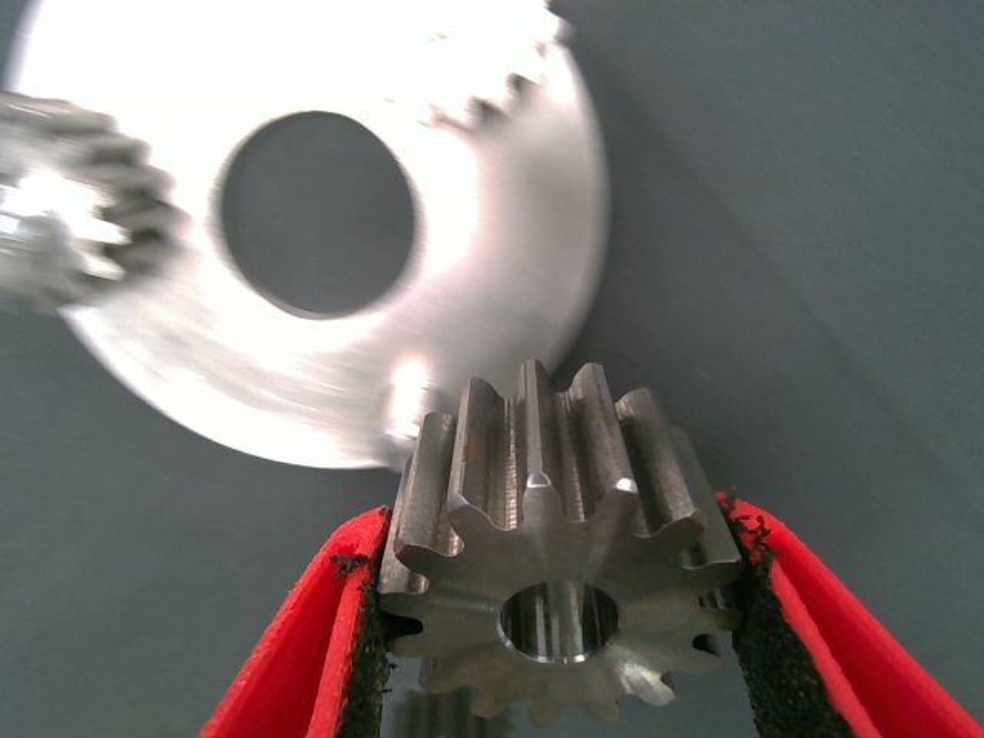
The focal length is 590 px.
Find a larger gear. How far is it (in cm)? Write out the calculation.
Location: (554, 569)
Opposite edges: (389, 542), (730, 533)
Size in the image = sqrt((730 - 389)**2 + (542 - 533)**2) = 341 px
Actual size ~ 4.4 cm
Distance = focal length * actual size / size in the image = 590 * 4.4 / 341 = 7.6 cm
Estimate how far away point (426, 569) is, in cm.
7.4
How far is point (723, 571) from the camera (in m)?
0.075
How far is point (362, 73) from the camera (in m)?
0.131
